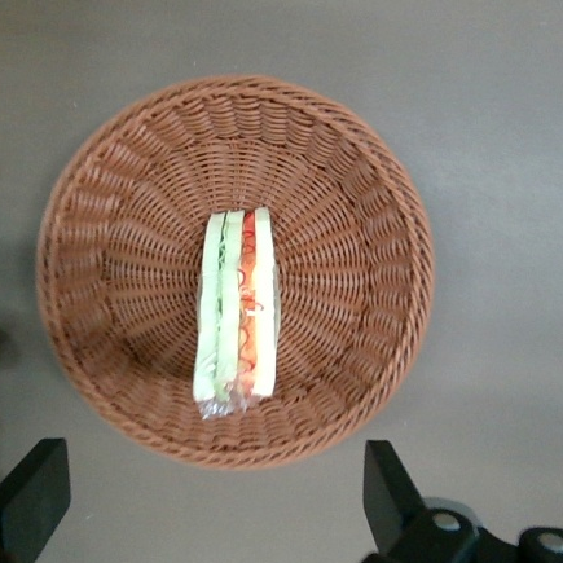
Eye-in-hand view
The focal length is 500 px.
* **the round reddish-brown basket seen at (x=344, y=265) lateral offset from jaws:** right: 8 cm
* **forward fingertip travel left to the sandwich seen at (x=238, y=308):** 17 cm
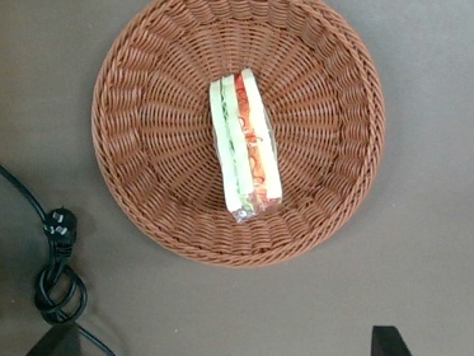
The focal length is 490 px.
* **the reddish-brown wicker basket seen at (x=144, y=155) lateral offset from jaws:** left: 12 cm
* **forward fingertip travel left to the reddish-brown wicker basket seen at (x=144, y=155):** 38 cm
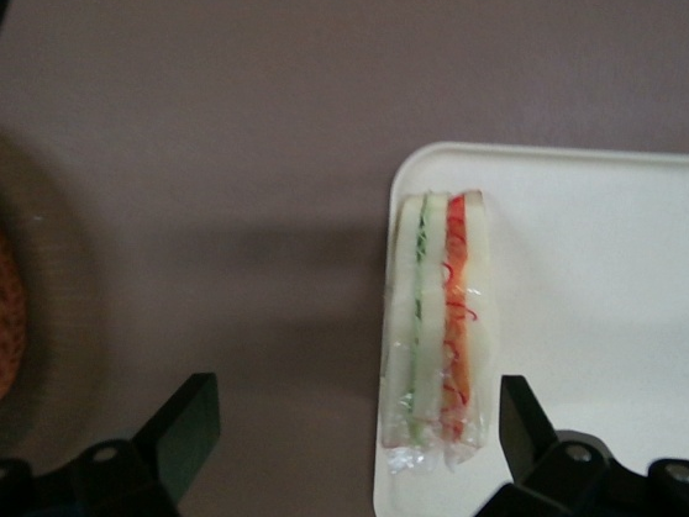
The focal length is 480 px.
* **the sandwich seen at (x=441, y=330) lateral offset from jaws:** right: 3 cm
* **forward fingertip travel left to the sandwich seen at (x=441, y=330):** 7 cm
